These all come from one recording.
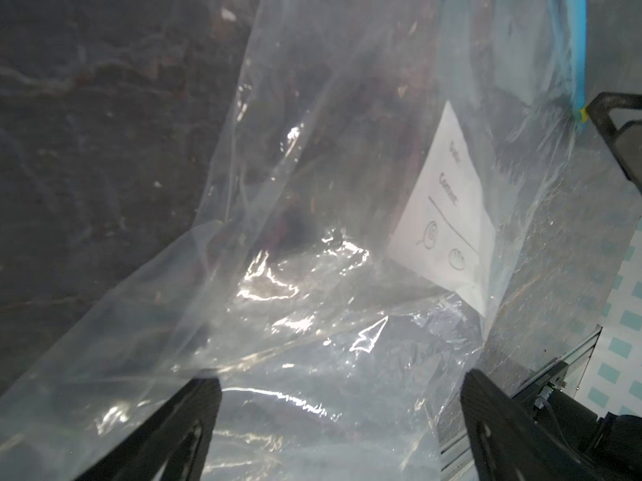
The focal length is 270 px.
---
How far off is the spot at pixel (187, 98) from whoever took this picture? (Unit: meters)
0.085
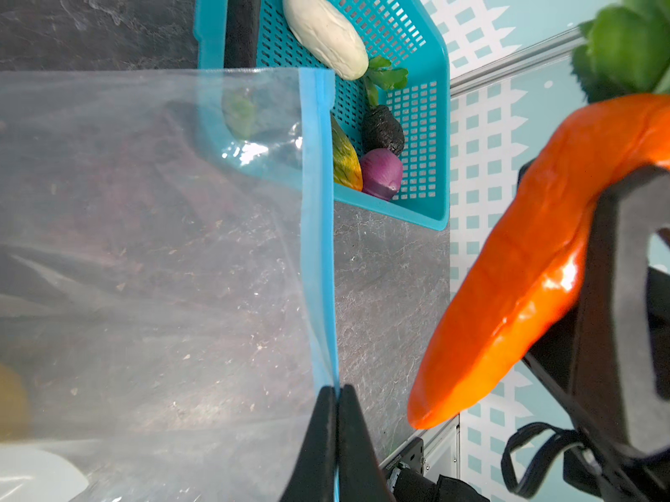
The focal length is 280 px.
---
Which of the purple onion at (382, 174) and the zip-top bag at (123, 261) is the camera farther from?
purple onion
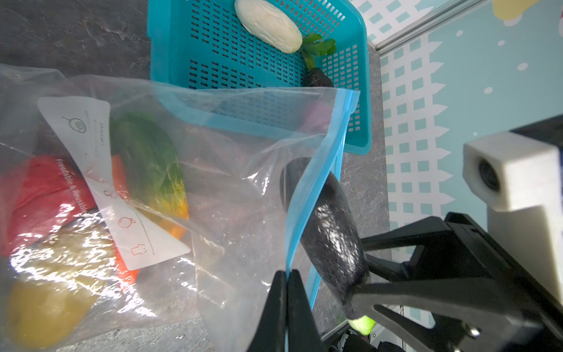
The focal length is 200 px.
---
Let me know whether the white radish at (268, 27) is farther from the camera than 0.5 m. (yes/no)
No.
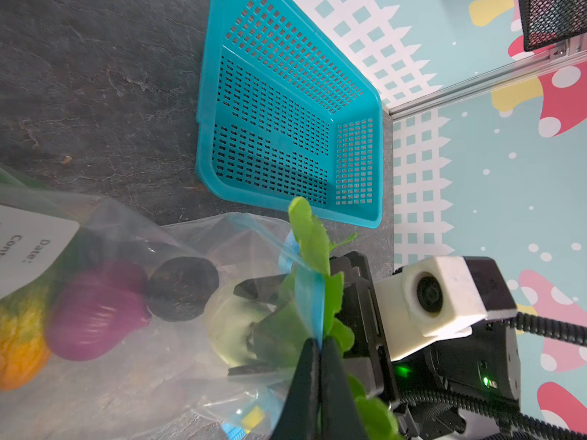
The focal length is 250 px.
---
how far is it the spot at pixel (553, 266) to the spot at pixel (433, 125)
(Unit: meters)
0.453
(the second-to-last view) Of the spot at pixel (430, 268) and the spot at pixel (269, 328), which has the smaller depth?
spot at pixel (269, 328)
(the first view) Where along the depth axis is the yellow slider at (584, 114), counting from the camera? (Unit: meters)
0.218
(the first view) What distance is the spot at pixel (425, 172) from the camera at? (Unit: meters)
0.145
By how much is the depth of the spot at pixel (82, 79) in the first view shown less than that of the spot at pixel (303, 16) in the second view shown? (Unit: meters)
0.219
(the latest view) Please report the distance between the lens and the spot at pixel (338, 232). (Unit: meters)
0.538
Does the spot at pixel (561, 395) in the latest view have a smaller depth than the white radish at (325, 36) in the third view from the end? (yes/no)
No.
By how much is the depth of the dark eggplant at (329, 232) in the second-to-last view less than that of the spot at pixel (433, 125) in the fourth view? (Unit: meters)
0.589
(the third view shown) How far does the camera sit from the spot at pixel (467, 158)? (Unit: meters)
0.118
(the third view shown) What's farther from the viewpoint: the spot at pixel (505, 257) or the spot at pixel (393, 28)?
spot at pixel (393, 28)
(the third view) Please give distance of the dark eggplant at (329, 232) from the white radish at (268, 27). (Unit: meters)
0.330
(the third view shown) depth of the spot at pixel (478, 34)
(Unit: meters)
0.510
